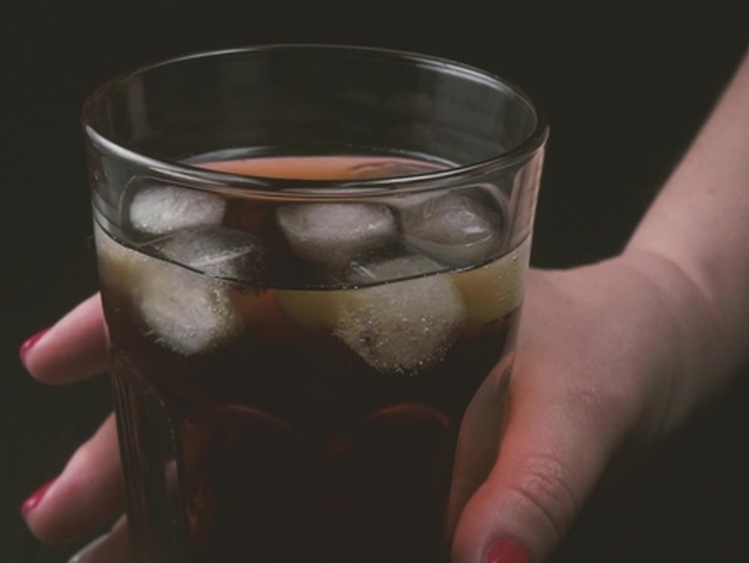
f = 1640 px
- I'm curious how long the glass rim at [322, 187] is.
- Probably 9cm.
